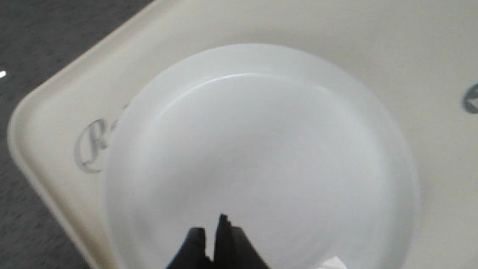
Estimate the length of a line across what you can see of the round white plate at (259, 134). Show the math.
Physical size ≈ 18.0 cm
Edges: (110, 151), (418, 207)
Apparent size = √((418 - 110)² + (207 - 151)²) = 313 px
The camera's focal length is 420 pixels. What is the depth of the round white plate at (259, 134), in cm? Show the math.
Depth = focal length · physical size / apparent size = 420 · 18.0 / 313 = 24.2 cm
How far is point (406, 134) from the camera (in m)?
0.259
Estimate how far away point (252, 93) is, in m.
0.267
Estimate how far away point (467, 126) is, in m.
0.258
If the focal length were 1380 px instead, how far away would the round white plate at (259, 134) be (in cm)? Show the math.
Depth = focal length · physical size / apparent size = 1380 · 18.0 / 313 = 79.4 cm
